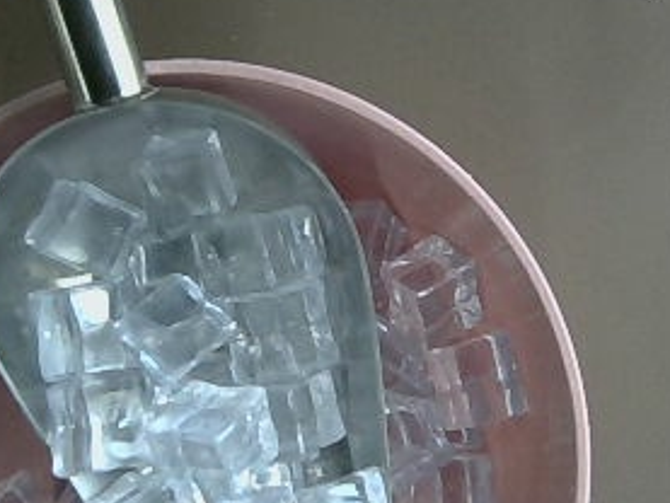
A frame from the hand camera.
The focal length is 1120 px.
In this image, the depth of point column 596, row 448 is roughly 367 mm.
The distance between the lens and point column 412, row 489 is 322 mm.
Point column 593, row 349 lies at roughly 366 mm from the camera.
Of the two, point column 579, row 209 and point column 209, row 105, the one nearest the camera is point column 209, row 105.
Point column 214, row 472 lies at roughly 275 mm from the camera.
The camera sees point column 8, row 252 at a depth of 277 mm.
